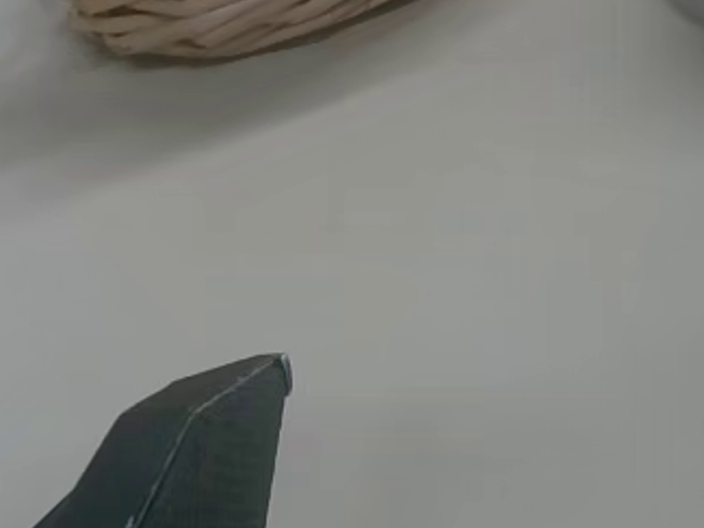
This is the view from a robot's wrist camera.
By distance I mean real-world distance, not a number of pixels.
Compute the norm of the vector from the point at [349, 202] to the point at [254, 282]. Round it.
About 0.03 metres

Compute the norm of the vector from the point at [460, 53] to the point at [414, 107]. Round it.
About 0.02 metres

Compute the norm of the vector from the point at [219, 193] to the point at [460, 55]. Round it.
About 0.08 metres

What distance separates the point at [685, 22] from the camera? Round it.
About 0.22 metres

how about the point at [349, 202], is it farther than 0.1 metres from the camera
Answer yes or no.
Yes

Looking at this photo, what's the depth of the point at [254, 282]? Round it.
About 0.21 metres

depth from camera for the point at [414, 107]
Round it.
About 0.23 metres

